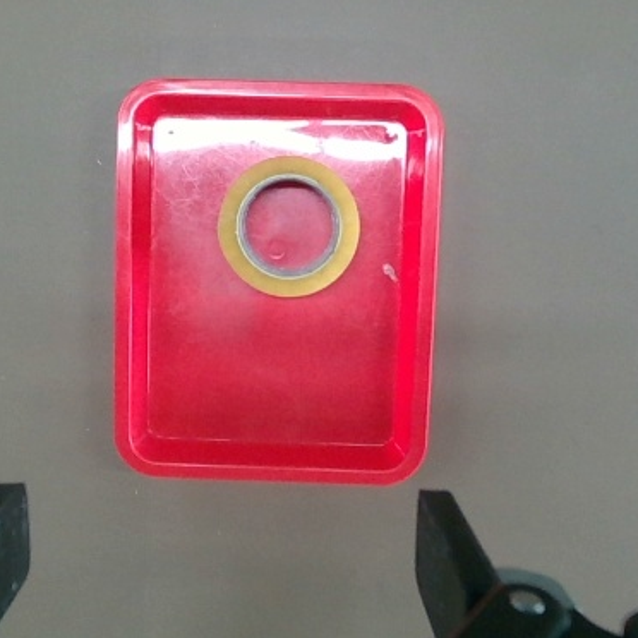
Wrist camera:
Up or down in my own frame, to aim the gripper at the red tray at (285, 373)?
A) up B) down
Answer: B)
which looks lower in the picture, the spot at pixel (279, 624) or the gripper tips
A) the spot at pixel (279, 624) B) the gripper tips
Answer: A)
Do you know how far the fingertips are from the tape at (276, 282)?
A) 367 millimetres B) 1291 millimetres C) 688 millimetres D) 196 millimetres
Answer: A)
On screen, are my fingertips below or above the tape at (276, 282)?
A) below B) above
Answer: A)
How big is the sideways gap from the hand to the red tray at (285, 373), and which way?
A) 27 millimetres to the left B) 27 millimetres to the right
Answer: B)
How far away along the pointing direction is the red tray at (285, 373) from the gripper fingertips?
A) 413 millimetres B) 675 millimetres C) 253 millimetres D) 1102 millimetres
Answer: A)
